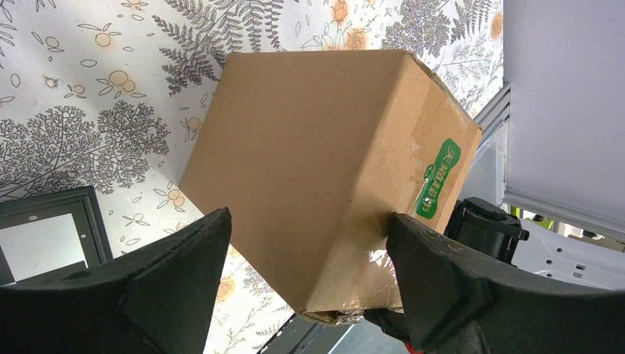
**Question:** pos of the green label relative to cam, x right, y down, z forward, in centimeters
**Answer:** (6.3, -0.5, 16.1)

